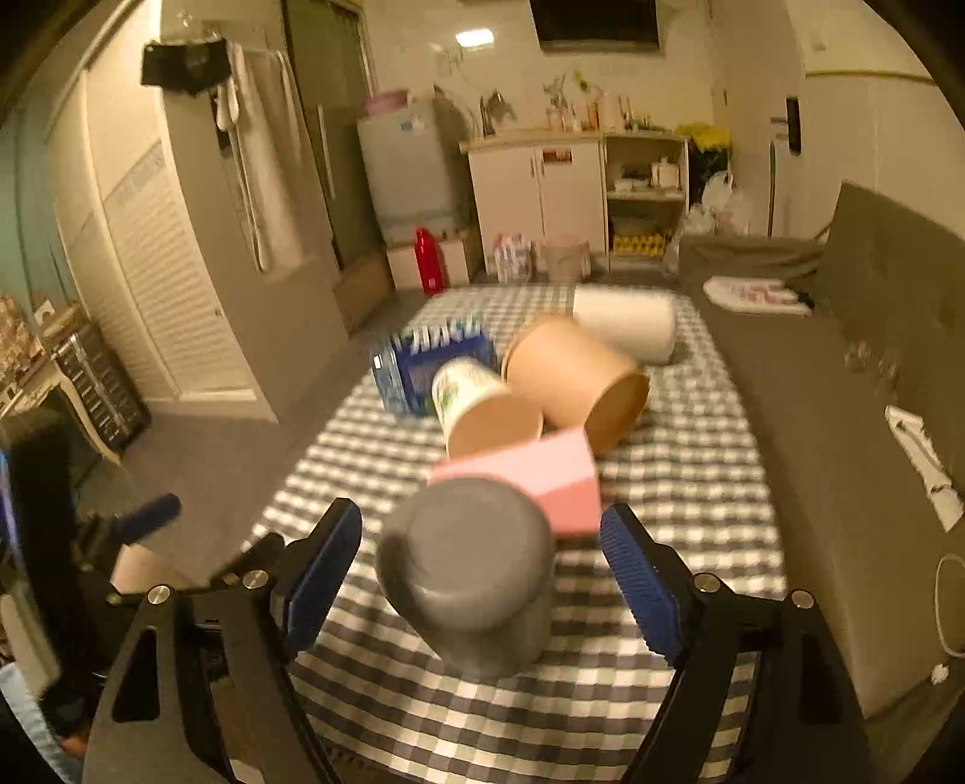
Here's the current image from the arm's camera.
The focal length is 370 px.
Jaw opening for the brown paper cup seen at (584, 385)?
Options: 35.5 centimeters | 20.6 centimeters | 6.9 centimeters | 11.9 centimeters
6.9 centimeters
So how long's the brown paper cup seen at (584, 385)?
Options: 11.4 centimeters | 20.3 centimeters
11.4 centimeters
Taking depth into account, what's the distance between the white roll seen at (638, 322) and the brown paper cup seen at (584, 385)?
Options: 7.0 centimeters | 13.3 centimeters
13.3 centimeters
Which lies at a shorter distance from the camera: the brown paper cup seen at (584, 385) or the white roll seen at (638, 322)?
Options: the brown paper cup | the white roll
the brown paper cup
